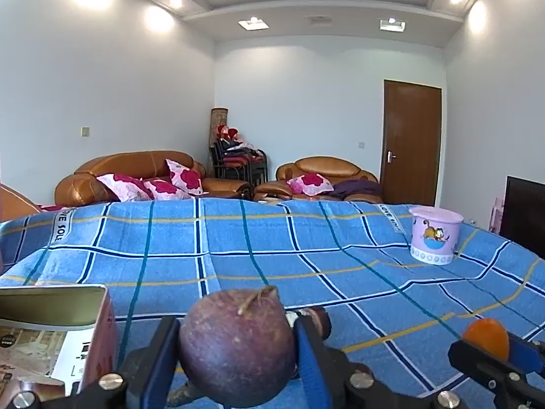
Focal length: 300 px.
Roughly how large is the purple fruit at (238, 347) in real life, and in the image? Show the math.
Real size ≈ 4.1 cm
Endpoints: (179, 353), (295, 343)
Size in the image = √((295 − 179)² + (353 − 343)²) = 116 px
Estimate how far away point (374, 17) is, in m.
2.71
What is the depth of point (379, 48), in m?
3.35
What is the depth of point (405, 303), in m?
0.30
